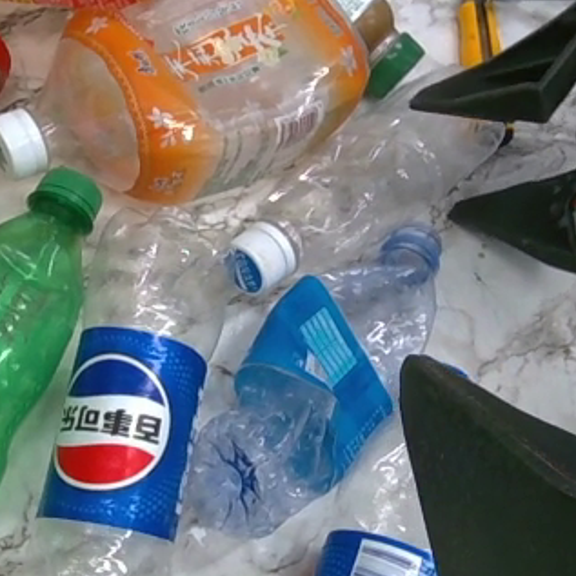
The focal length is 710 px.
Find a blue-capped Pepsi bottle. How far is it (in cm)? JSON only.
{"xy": [158, 289], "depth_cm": 31.7}
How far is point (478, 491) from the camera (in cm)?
10.5
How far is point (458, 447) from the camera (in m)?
0.114
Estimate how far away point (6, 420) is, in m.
0.268
